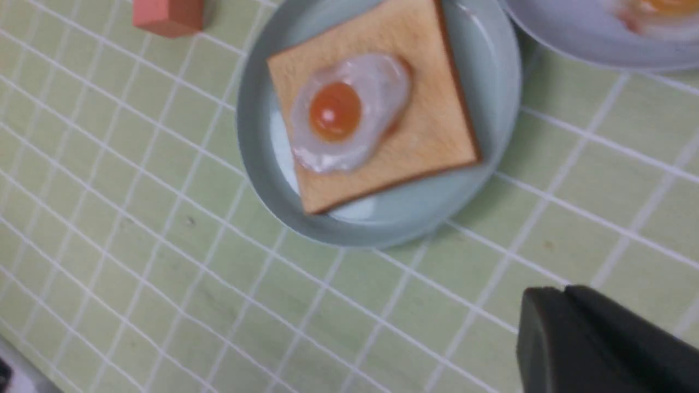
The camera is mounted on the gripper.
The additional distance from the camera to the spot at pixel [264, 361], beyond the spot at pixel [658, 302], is 96 millimetres.
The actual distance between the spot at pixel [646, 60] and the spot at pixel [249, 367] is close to 318 millimetres.
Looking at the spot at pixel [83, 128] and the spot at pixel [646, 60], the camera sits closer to the spot at pixel [646, 60].
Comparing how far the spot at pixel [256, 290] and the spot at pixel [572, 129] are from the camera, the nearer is the spot at pixel [572, 129].
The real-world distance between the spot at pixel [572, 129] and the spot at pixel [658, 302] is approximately 104 millimetres.
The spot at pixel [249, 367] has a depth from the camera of 368 millimetres.
